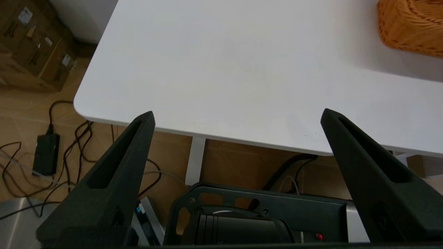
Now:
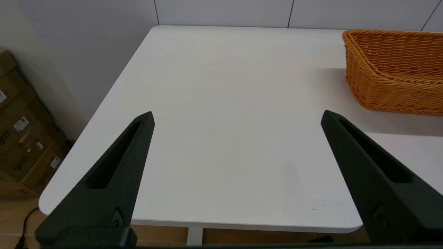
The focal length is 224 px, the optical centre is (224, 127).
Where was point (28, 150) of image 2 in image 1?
[38, 45]
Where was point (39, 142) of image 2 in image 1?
[47, 37]
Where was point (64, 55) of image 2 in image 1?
out of view
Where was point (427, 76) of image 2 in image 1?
out of view
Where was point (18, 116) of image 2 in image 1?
[20, 6]
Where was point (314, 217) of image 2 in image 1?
[306, 141]
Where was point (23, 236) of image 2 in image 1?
[50, 123]
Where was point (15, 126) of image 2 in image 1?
[20, 17]
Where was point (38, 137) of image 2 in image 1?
[45, 32]
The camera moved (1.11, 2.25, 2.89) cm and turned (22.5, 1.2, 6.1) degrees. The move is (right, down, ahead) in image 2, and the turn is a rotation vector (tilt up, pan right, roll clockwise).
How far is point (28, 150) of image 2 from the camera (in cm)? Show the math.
Same point in image 1: (38, 45)
Lens distortion: small
Without the rotation = (38, 45) rotated by (-22.5, -1.2, -6.1) degrees = (36, 155)
Parallax in x = 36 - 28 = 8 px, too small to triangulate
Estimated depth ≈ 98.0 cm
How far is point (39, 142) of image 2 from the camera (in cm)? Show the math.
Same point in image 1: (47, 37)
Lens distortion: small
Without the rotation = (47, 37) rotated by (-22.5, -1.2, -6.1) degrees = (46, 147)
Parallax in x = 46 - 39 = 7 px, too small to triangulate
Estimated depth ≈ 102.1 cm
